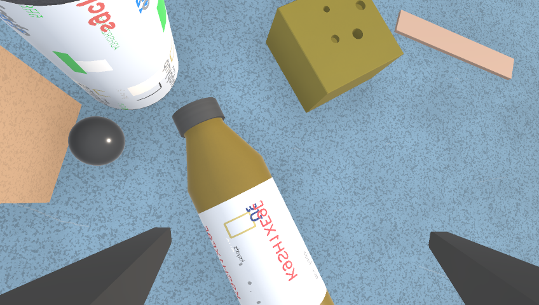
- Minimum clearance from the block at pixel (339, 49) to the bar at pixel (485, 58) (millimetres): 43
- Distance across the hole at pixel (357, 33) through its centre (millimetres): 8
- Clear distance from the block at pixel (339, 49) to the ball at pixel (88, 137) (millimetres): 122
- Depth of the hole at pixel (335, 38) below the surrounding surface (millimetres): 4
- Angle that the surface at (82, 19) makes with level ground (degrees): 90
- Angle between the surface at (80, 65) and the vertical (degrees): 0
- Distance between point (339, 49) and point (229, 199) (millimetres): 119
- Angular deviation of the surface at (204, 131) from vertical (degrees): 67
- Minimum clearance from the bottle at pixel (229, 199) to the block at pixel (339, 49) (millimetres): 55
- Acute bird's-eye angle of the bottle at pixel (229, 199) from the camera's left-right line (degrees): 63
